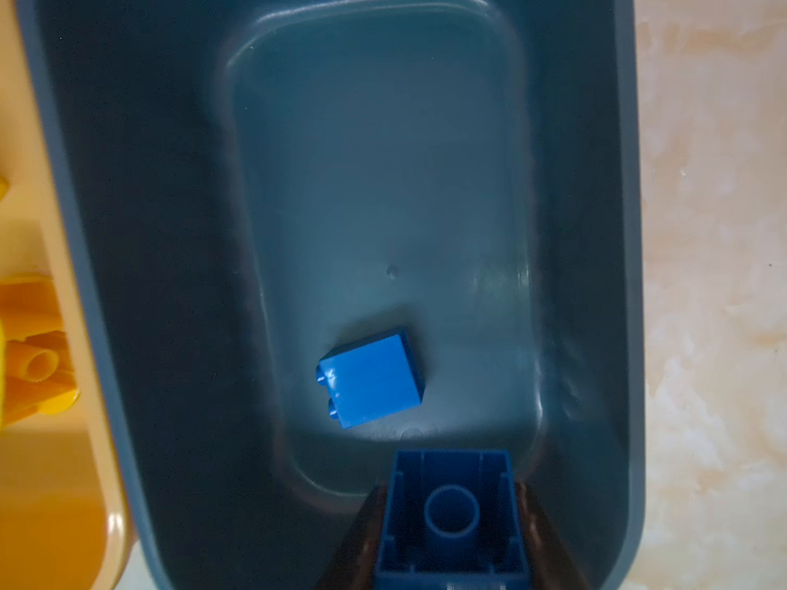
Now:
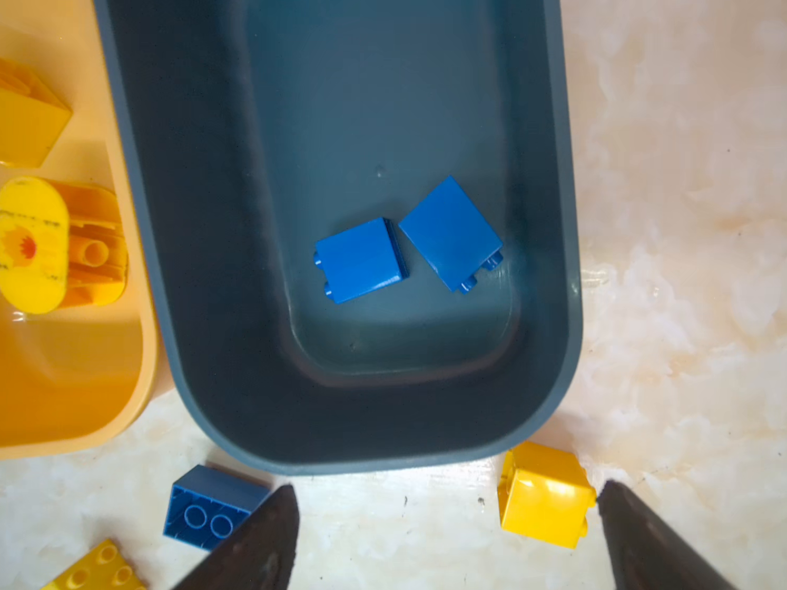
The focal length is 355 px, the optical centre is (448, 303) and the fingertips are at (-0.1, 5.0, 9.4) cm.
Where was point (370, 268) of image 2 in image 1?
[384, 392]
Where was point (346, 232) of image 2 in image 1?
[358, 349]
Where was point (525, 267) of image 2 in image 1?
[556, 383]
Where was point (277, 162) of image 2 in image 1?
[270, 256]
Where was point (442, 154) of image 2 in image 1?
[463, 256]
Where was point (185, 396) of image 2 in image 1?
out of view
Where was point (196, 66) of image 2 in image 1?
[172, 159]
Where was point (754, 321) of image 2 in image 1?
[785, 438]
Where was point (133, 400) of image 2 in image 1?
[101, 575]
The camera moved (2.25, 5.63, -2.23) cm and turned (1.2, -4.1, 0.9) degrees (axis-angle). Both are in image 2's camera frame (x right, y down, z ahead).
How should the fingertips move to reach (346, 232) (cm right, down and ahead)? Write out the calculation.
Match in image 1: (358, 349)
Lens distortion: small
With the camera's turn undone = (358, 349) rotated by (-1.2, 4.1, -0.9) degrees = (385, 357)
Shift in y = 357 - 232 = 125 px
Pixels from centre = 357 - 303 = 54 px
Depth = (focal length · move down - pixels from centre · move ahead) / shift = (355 · 5.63 - 54 · (-2.23)) / 125 = (1998.65 - (-120.42)) / 125 = 2119.07 / 125 = 17.0 cm
Right of the camera ≈ -4.9 cm
Down from the camera ≈ -3.2 cm
Offset = (right, down, depth) - fingertips = (-4.9, -3.2, 17.0) - (-0.1, 5.0, 9.4) = (-4.8, -8.2, 7.6) cm
If I closed now, would that point be between the fingertips? no
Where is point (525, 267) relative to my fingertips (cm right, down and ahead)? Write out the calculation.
Match in image 1: (556, 383)
Lens distortion: small
With the camera's turn undone = (556, 383) rotated by (-1.2, 4.1, -0.9) degrees = (586, 391)
Shift in y = 391 - 267 = 124 px
Pixels from centre = 391 - 303 = 88 px
Depth = (focal length · move down - pixels from centre · move ahead) / shift = (355 · 5.63 - 88 · (-2.23)) / 124 = (1998.65 - (-196.24)) / 124 = 2194.89 / 124 = 17.7 cm
Right of the camera = (x - centre x) · depth / focal length = (525 - 448) · 17.7 / 355 = 3.8 cm
Down from the camera = (y - centre y) · depth / focal length = (267 - 303) · 17.7 / 355 = -1.8 cm
Offset = (right, down, depth) - fingertips = (3.8, -1.8, 17.7) - (-0.1, 5.0, 9.4) = (3.9, -6.8, 8.3) cm
If I closed now, would that point be between the fingertips? no
